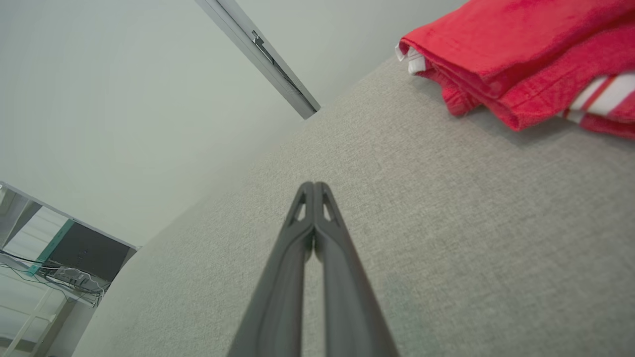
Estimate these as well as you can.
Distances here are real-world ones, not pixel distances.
The distance from the spot at (479,272) to the spot at (427,334) is 4 cm.
The spot at (62,109) lies at a distance from the spot at (487,264) of about 99 cm.
Between the spot at (307,58) and the spot at (479,272), the nearer to the camera turns out to be the spot at (479,272).
The distance from the spot at (307,58) to the spot at (342,168) is 47 cm.
